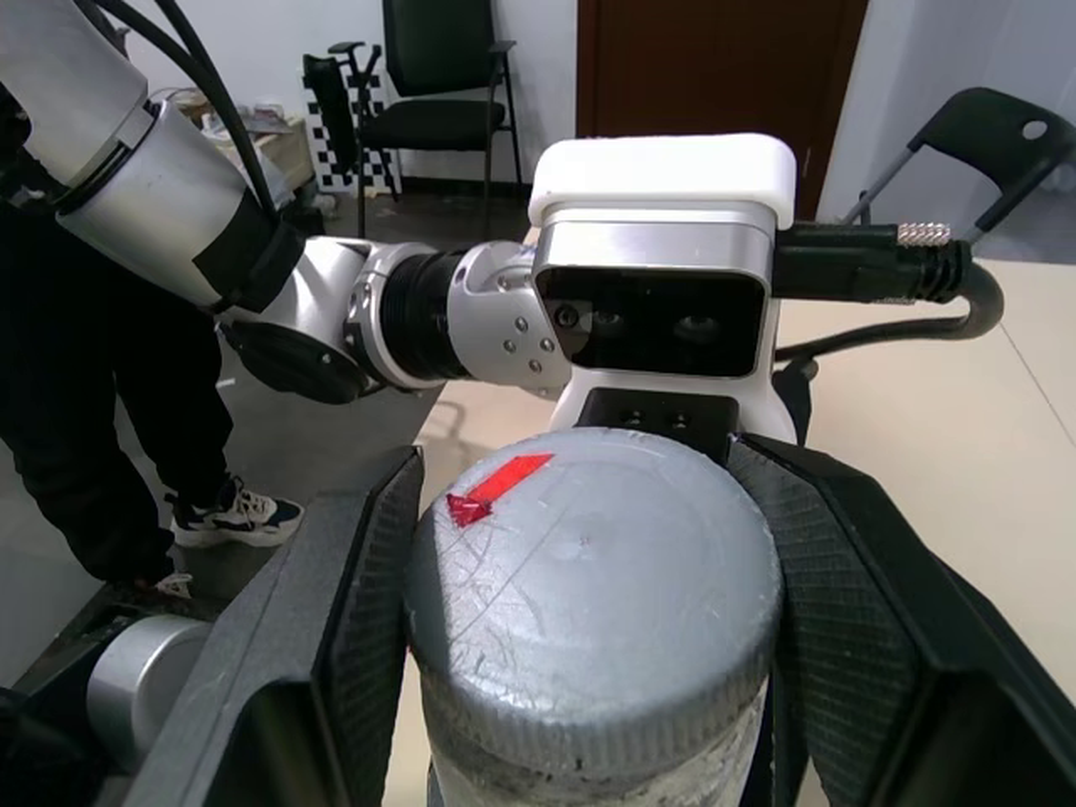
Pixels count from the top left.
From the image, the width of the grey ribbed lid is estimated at 42 mm.
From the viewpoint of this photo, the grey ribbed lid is 76 mm away.
